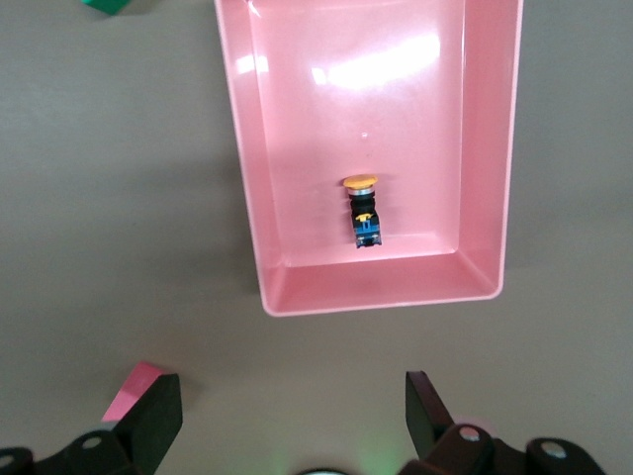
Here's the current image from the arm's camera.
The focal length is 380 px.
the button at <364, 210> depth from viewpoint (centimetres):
42.3
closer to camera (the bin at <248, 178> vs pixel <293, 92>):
bin at <248, 178>
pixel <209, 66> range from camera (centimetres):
40.2
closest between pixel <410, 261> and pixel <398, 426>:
pixel <410, 261>
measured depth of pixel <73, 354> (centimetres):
52.9
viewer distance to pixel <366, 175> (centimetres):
43.4
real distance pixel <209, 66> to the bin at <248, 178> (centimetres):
14.7
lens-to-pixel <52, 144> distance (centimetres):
43.0
